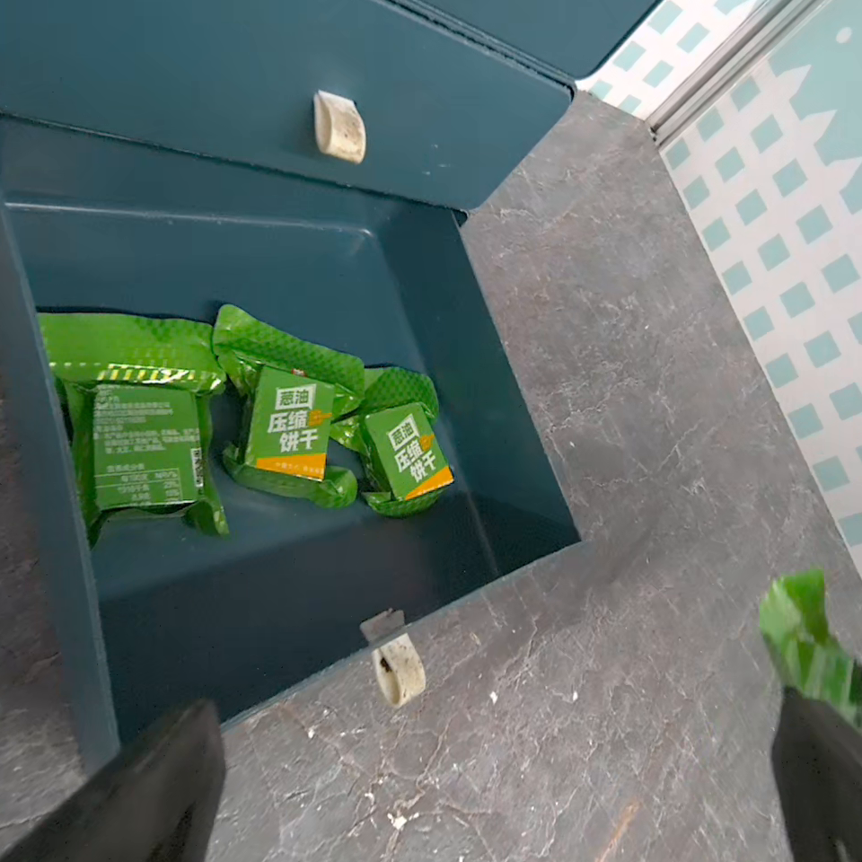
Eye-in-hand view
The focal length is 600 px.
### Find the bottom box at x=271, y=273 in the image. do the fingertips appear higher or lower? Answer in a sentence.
The fingertips are lower in the image.

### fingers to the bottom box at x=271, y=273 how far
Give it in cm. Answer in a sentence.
The gap from the gripper tips to the bottom box at x=271, y=273 is around 25.2 cm.

